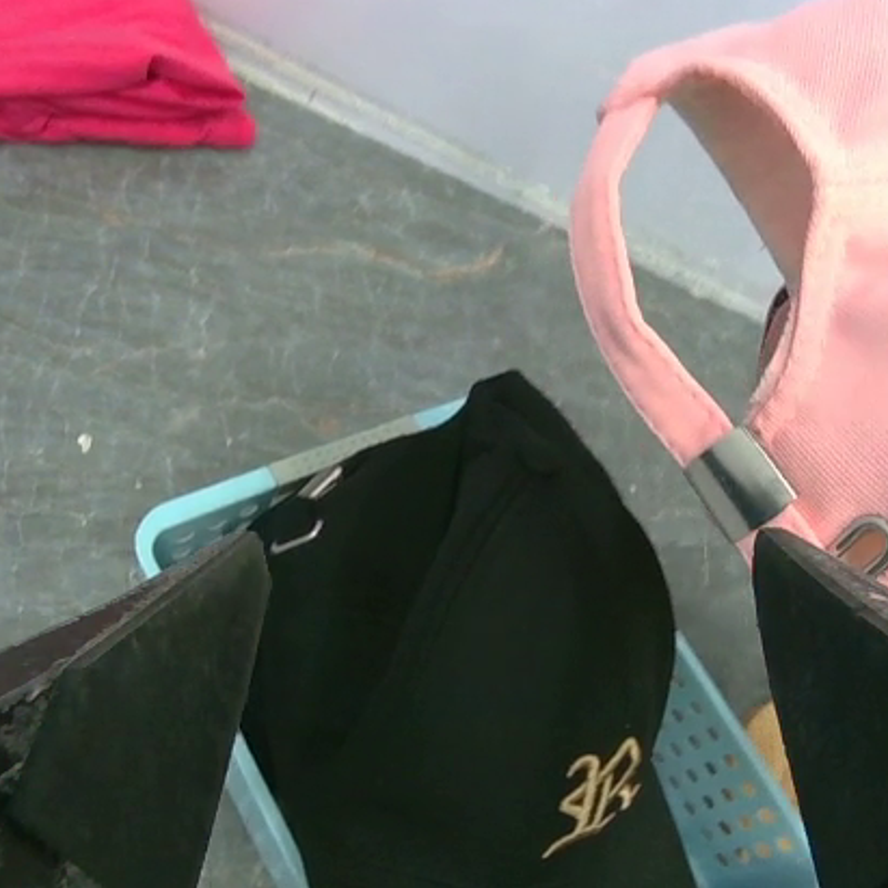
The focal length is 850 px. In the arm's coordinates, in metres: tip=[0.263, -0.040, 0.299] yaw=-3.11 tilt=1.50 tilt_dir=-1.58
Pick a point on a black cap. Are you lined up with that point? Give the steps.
Black cap: at (465, 664)
Going straight down, the gripper lands at: (265, 790)
Gap right in the image ≈ 0.041 m
Gap up in the image ≈ 0.025 m
Image right, in the arm's axes = (cos(yaw), sin(yaw)) = (cos(-3.11), sin(-3.11)) = (-1.000, -0.032)
Image up, in the arm's axes = (-sin(yaw), cos(yaw)) = (0.032, -1.000)
Move = gap right × image right + gap up × image up = 0.041 × (-1.000, -0.032) + 0.025 × (0.032, -1.000) = (-0.040, -0.026) m
Target = tip + move = (0.263, -0.040) + (-0.040, -0.026) = (0.223, -0.066) m
Length of the move = √((-0.040)² + (-0.026)²) = 0.048 m
Lined up (within 0.02 m)? 0.048 ≥ 0.02, so no
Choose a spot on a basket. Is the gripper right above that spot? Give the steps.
Basket: at (733, 815)
Going straight down, the gripper lands at: (265, 790)
Gap right in the image ≈ 0.236 m
Gap up in the image ≈ 0.016 m (as if seen from straight overhead; perspective puts the point's pixel below the landing spot)
Image right, in the arm's axes = (cos(yaw), sin(yaw)) = (cos(-3.11), sin(-3.11)) = (-1.000, -0.032)
Image up, in the arm's axes = (-sin(yaw), cos(yaw)) = (0.032, -1.000)
Move = gap right × image right + gap up × image up = 0.236 × (-1.000, -0.032) + 0.016 × (0.032, -1.000) = (-0.235, -0.024) m
Target = tip + move = (0.263, -0.040) + (-0.235, -0.024) = (0.028, -0.064) m
Length of the move = √((-0.235)² + (-0.024)²) = 0.236 m
Lined up (within 0.02 m)? 0.236 ≥ 0.02, so no
